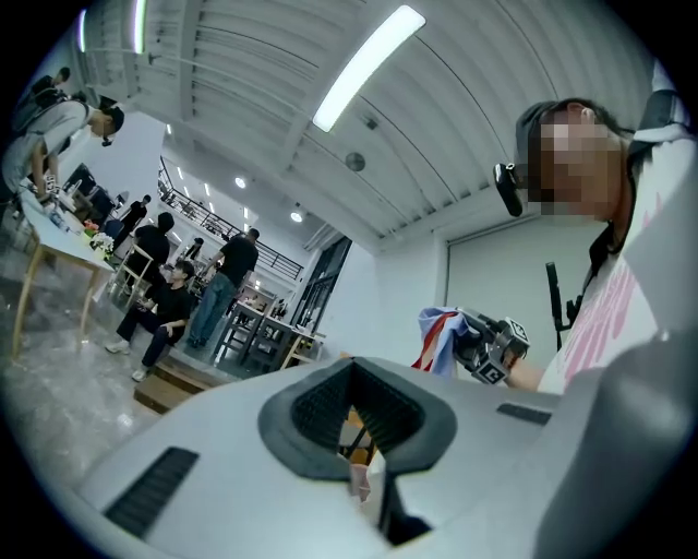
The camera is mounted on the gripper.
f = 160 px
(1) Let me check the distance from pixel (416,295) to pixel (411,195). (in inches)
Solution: 47.6 inches
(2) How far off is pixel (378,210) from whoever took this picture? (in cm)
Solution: 219.5 centimeters
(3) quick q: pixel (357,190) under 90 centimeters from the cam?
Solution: no
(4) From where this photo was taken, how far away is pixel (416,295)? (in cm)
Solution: 168.9 centimeters
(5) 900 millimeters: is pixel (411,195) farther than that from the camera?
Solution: yes
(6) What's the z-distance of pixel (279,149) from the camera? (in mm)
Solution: 1670 millimeters
